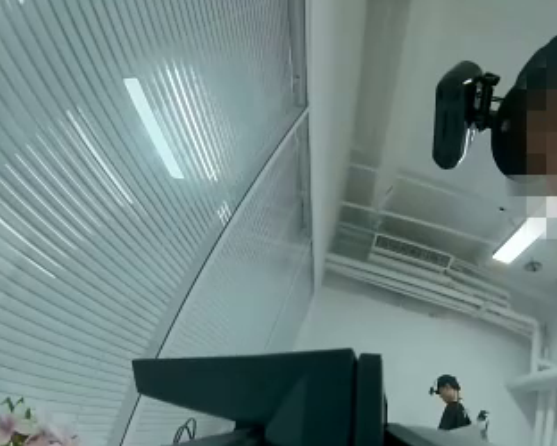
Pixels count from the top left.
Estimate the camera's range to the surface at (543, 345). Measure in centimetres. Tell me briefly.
The estimated depth of the surface at (543, 345) from the camera is 211.7 centimetres.

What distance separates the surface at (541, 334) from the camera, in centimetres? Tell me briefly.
From the lens, the surface at (541, 334) is about 221.7 centimetres away.

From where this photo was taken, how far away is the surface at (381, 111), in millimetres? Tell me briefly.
The camera is separated from the surface at (381, 111) by 2303 millimetres.

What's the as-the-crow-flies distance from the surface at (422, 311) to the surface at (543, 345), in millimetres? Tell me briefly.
Straight-line distance, the surface at (422, 311) to the surface at (543, 345): 1686 millimetres.

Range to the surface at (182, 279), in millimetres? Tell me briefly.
In camera coordinates, the surface at (182, 279) has a depth of 786 millimetres.

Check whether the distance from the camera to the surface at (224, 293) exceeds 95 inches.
nope

